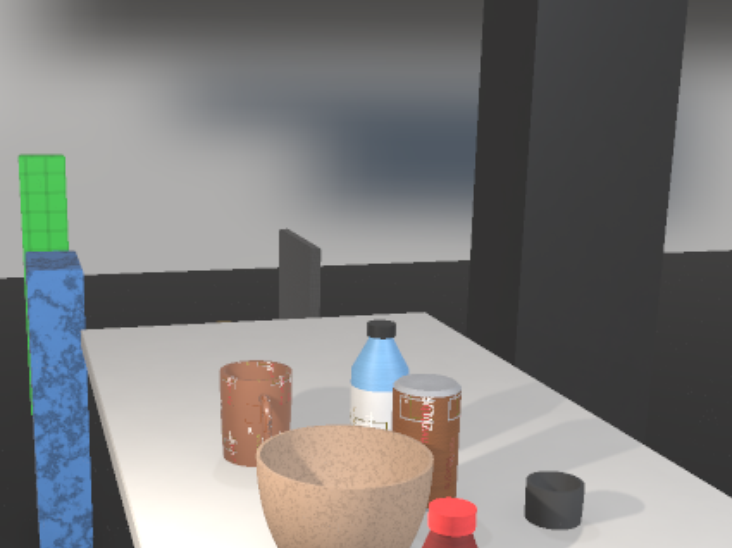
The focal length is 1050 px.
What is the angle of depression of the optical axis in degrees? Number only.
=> 11
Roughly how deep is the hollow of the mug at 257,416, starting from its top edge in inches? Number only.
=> 3.6
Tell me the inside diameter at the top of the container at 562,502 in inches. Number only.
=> 1.8
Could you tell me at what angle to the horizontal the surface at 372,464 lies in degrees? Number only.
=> 81
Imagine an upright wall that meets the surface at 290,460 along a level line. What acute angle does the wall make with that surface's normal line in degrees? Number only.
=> 83
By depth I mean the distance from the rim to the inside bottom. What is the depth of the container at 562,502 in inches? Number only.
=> 1.3
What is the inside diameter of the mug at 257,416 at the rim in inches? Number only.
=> 2.7
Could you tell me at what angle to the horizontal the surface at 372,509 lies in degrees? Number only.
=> 85
